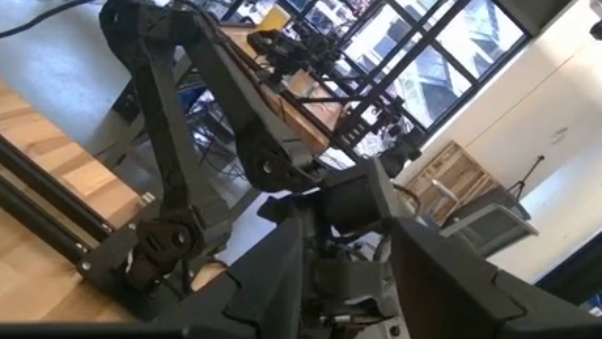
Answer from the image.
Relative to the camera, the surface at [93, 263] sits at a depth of 20 in.
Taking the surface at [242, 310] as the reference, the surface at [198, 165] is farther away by 18 in.
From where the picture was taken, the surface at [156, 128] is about 20 in away.
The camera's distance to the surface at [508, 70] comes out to 149 in.
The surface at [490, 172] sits 156 in from the camera.
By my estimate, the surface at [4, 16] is 94 in from the camera.
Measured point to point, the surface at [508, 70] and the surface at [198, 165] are 155 in apart.
